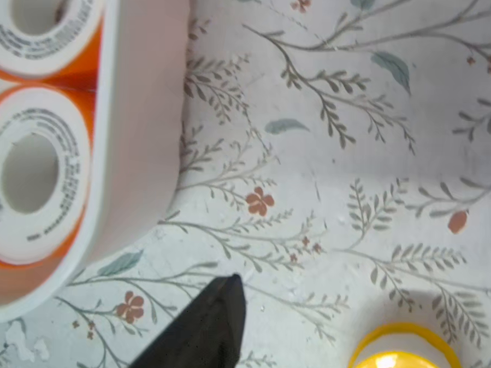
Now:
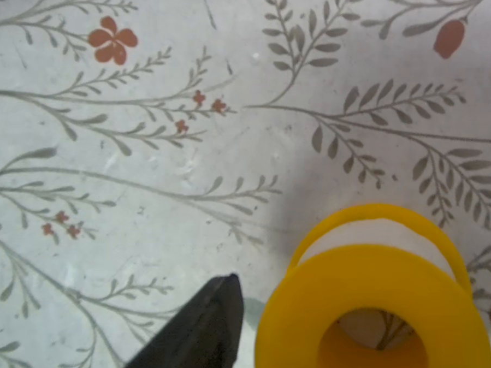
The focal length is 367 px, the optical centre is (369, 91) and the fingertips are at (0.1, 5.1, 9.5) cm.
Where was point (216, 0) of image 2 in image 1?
[322, 183]
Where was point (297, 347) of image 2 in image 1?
out of view
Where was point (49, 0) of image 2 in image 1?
[227, 173]
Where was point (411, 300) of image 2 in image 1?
out of view
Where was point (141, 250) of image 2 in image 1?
[259, 335]
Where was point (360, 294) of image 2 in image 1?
out of view
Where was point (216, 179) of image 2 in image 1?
[310, 294]
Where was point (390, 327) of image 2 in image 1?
out of view
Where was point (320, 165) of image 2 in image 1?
[374, 292]
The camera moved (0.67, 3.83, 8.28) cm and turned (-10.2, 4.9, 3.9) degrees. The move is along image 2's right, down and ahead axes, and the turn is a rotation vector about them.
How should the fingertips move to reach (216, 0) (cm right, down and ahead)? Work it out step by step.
Same point in image 1: (322, 183)
Lens distortion: small, but non-square pixels can throw off triangulation
Estimated depth: about 11.0 cm
Right of the camera = (x - centre x) * depth / focal length = (216 - 369) * 11.0 / 367 = -4.6 cm
Down from the camera = (y - centre y) * depth / focal length = (0 - 91) * 11.0 / 367 = -2.7 cm
From the fingertips = (right, down, depth) - fingertips = (-4.6, -2.7, 11.0) - (0.1, 5.1, 9.5) = (-4.7, -7.8, 1.5) cm
Would the fingertips close on that exact spot? no
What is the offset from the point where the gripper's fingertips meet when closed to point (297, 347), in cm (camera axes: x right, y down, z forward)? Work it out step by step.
Same point in image 1: out of view, so can't triangulate
Estimated depth: about 8.2 cm
Right of the camera: about -1.6 cm
Down from the camera: about 5.3 cm
From the fingertips = (right, down, depth) - fingertips = (-1.6, 5.3, 8.2) - (0.1, 5.1, 9.5) = (-1.7, 0.2, -1.3) cm
Would the fingertips close on that exact spot? yes
